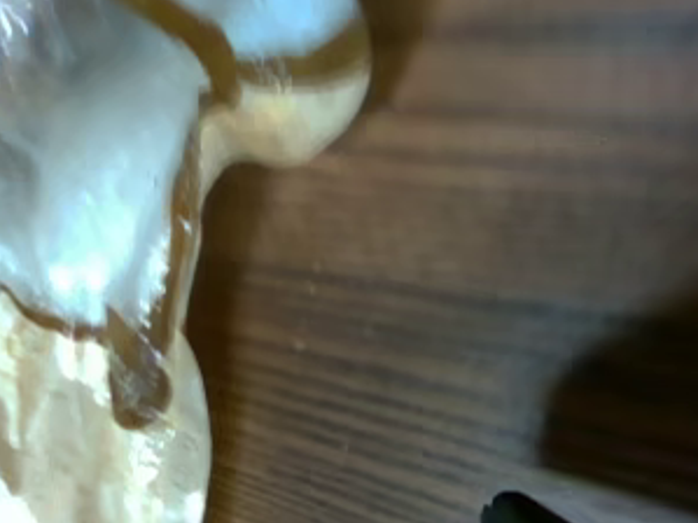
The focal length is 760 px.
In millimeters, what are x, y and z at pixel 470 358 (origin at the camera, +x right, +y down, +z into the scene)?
(16, 13, 111)

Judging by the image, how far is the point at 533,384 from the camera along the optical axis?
0.108m

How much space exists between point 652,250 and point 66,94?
77 mm

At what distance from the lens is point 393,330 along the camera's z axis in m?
0.115

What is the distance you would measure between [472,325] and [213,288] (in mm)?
44

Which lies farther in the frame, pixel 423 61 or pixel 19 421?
pixel 19 421

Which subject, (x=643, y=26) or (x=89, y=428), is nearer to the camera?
(x=643, y=26)

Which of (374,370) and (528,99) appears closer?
(528,99)

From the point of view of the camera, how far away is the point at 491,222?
103 millimetres

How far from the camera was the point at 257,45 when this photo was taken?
0.301 feet

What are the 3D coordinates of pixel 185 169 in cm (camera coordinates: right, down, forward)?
(-2.4, -1.3, 10.7)

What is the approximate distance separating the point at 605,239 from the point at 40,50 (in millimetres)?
76

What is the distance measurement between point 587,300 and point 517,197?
0.015m

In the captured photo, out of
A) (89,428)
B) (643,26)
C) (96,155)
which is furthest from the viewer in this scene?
(89,428)

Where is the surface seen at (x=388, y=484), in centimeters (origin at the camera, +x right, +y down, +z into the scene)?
(0.6, 3.6, 12.6)

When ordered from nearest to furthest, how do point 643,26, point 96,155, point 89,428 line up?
1. point 643,26
2. point 96,155
3. point 89,428

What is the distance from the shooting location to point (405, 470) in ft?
0.404

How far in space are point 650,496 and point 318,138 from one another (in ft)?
0.205

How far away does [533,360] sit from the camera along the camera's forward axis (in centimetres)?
10.7

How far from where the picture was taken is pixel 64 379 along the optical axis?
0.138 metres

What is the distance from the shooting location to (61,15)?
9.3 cm

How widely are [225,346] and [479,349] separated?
0.148 ft

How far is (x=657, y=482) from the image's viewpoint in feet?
0.345
